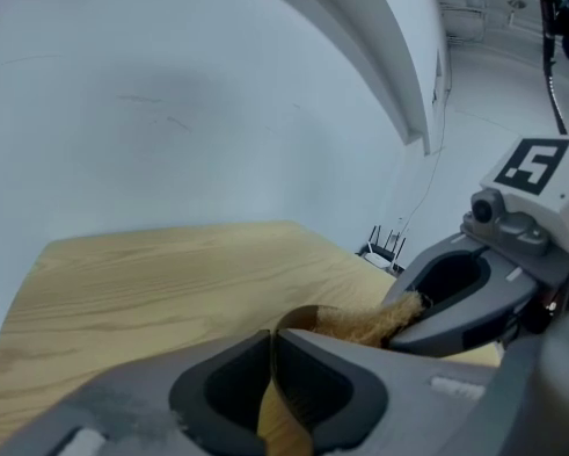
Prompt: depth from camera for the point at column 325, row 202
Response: 66.5 cm.

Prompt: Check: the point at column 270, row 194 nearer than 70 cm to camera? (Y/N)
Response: Y.

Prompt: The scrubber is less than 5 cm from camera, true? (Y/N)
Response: N.

